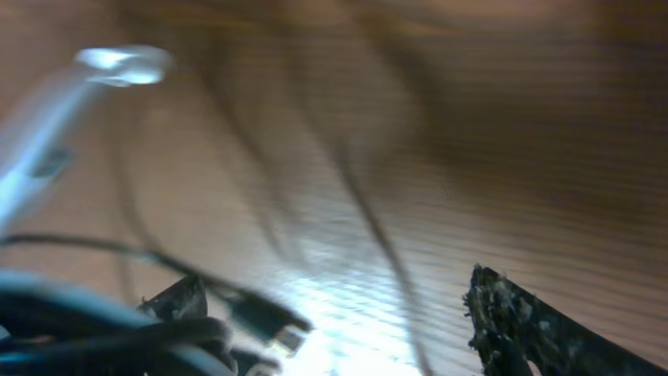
The z-distance from the camera to the spot at (506, 94) is 0.14 m.
From the look of it, the spot at (186, 318) is 0.08 m from the camera.
Of the spot at (447, 45) and the spot at (72, 174), the more distant from the viewpoint is the spot at (72, 174).
In camera coordinates, the spot at (542, 67) has a depth of 0.14 m.
Along the camera's viewing axis, the spot at (185, 15) is 0.19 m out.
The spot at (495, 265) is at a depth of 0.15 m.
